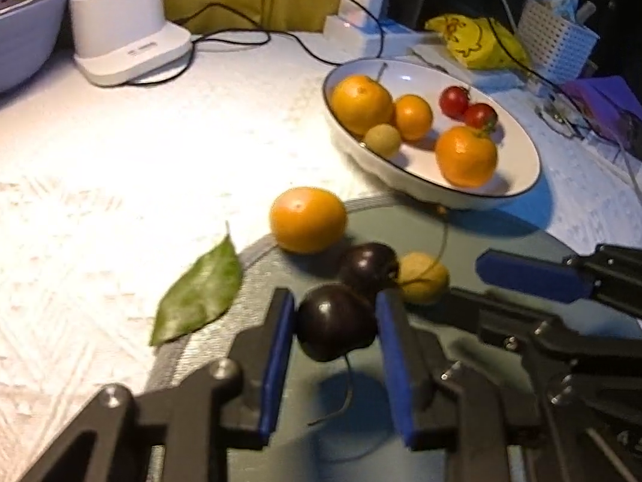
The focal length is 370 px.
Q1. If only the left half of the picture were kept, would the green leaf seen at x=199, y=295 be cropped out?
A1. no

Q2. Which direction, left or right, is a sideways-moving arm going if it passes over the orange seen at x=307, y=219 before the green leaf seen at x=199, y=295?
A2. left

Q3. The white basket seen at x=554, y=35 would vanish from the frame earliest under a pan in which direction, left or right?
A3. left

Q4. Which vertical line of a 3x3 composition grid lies closer to the yellow-brown longan seen at x=422, y=277: right or left?
A4. right

